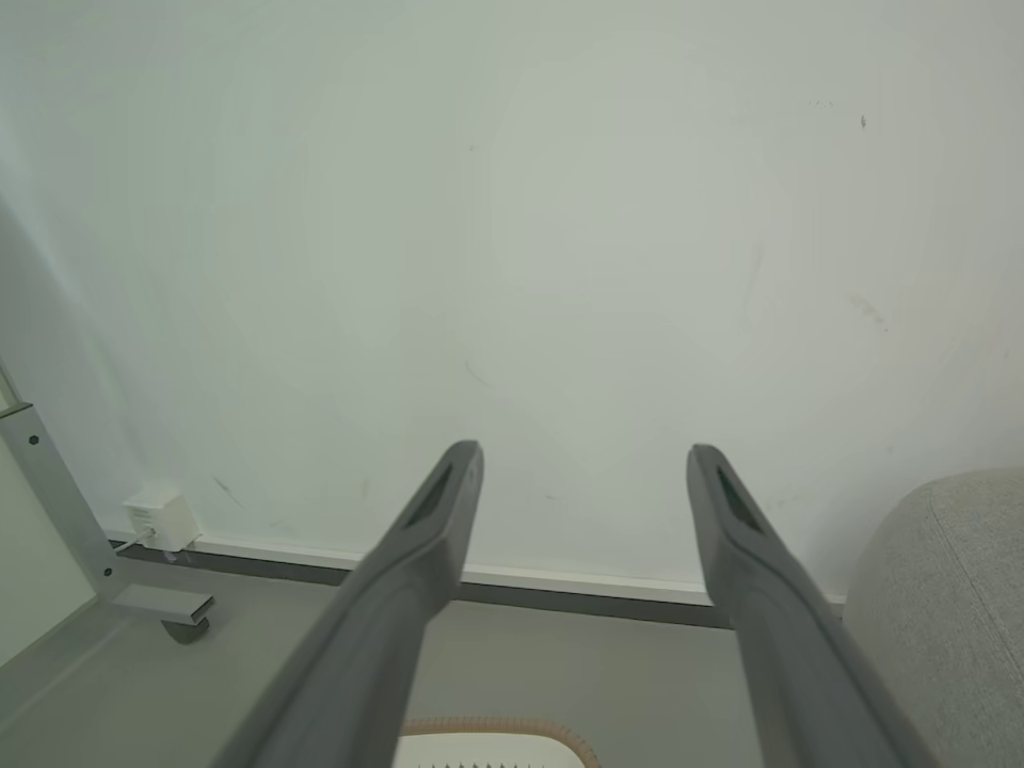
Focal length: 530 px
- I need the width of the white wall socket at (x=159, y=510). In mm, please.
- 93 millimeters
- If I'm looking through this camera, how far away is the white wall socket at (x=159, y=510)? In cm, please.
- 76.8 centimeters
